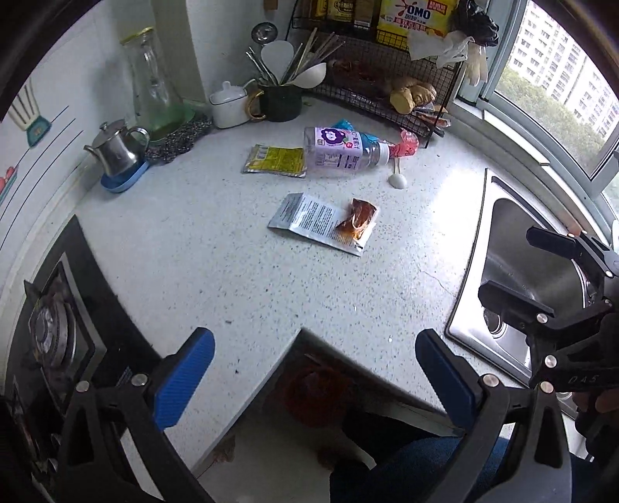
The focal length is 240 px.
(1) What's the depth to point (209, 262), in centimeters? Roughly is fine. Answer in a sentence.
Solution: In this image, the depth of point (209, 262) is roughly 28 cm.
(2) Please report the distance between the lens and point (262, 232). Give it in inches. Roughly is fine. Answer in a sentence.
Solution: Point (262, 232) has a depth from the camera of 12 in.
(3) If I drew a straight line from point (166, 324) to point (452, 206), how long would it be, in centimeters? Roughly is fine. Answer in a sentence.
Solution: Measured in 3D, the distance from point (166, 324) to point (452, 206) is 46 cm.
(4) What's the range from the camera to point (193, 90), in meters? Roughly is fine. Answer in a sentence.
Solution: Seen from the camera, point (193, 90) lies at a depth of 0.37 m.
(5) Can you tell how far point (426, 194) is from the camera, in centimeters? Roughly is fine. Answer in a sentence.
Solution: Relative to the camera, point (426, 194) sits at a depth of 35 cm.
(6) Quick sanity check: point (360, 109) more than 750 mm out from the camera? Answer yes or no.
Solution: No.
